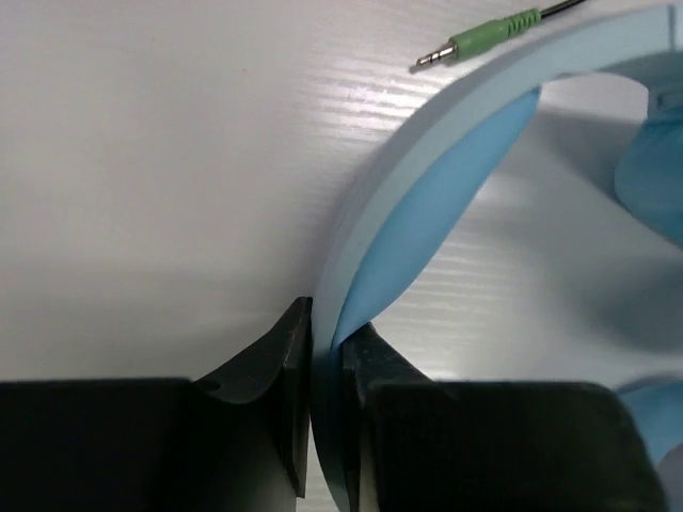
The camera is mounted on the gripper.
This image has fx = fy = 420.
[request] So is the spot at (157,326) further from the camera than 30 centimeters, would you say?
[reply] nope
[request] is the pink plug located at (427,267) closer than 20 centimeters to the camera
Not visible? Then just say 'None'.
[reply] None
[request] Compared with the headphones located at (427,214), is the spot at (161,334) closer to the camera? Not visible? Then just say 'None'.
[reply] nope
